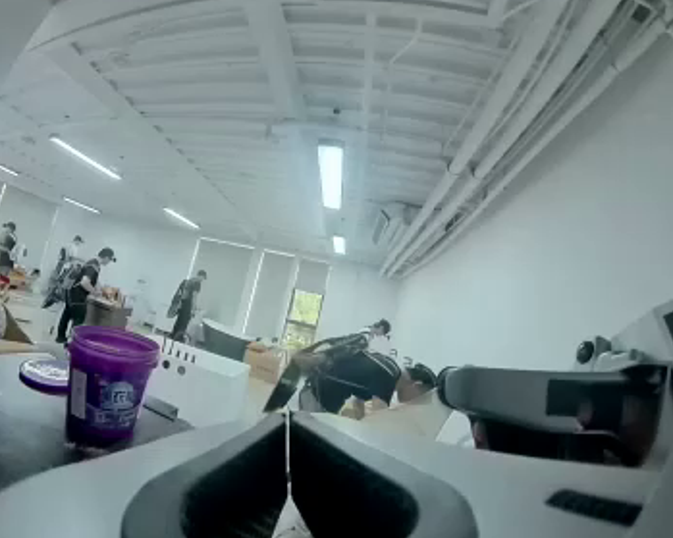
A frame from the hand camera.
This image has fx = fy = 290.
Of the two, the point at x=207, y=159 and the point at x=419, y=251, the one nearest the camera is the point at x=207, y=159.
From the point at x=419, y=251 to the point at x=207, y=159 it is 3.07 metres.
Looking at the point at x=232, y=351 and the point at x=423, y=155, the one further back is the point at x=232, y=351.
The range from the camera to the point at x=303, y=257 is 4.89 metres.
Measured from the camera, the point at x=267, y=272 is 4.71 metres away.
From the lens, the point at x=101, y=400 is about 0.35 metres away.
